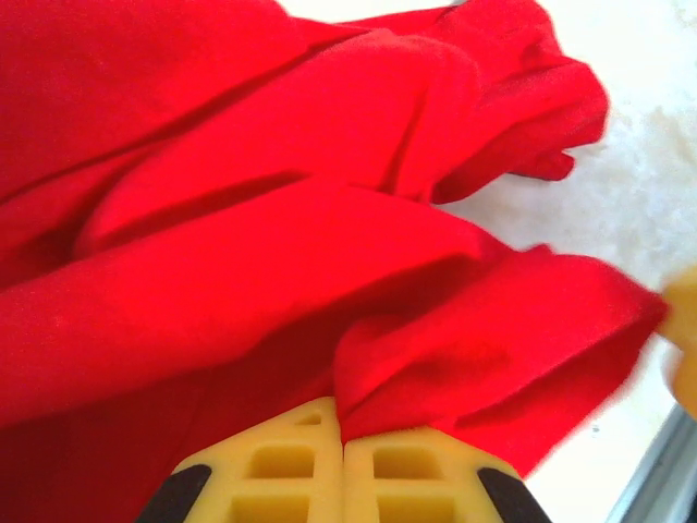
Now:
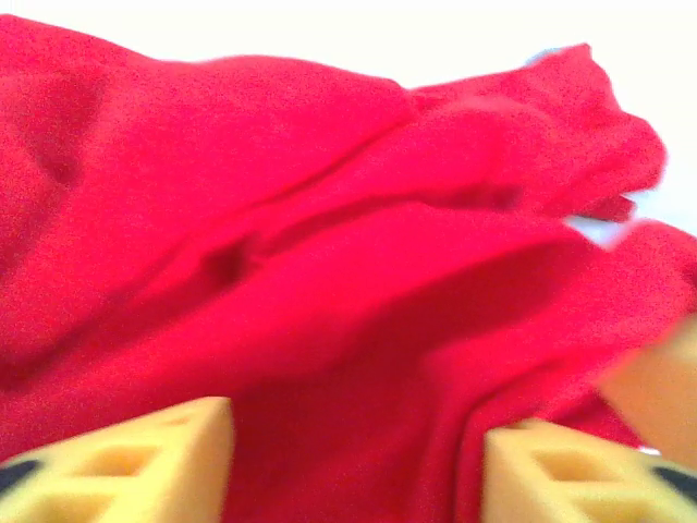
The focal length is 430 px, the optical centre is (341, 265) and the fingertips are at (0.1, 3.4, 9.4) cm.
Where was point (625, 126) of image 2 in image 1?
[563, 71]
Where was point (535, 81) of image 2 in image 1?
[465, 19]
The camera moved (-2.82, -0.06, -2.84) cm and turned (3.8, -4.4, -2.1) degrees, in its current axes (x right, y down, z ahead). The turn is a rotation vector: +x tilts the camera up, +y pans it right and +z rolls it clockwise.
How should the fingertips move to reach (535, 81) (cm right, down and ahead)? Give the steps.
Match in image 1: (465, 19)
Lens distortion: small
Corrected for the turn = (465, 19) rotated by (-3.8, 4.4, 2.1) degrees = (505, 55)
Shift in x = 505 - 535 = -30 px
Pixels from centre = 505 - 341 = 164 px
Depth = (focal length * move right - pixels from centre * move ahead) / shift = (430 * (-2.82) - 164 * (-2.84)) / (-30) = (-1212.6 - (-465.76)) / (-30) = -746.84 / (-30) = 24.9 cm
Right of the camera = (x - centre x) * depth / focal length = (535 - 341) * 24.9 / 430 = 11.2 cm
Down from the camera = (y - centre y) * depth / focal length = (81 - 265) * 24.9 / 430 = -10.7 cm
Offset = (right, down, depth) - fingertips = (11.2, -10.7, 24.9) - (0.1, 3.4, 9.4) = (11.1, -14.1, 15.5) cm
Between the fingers? no
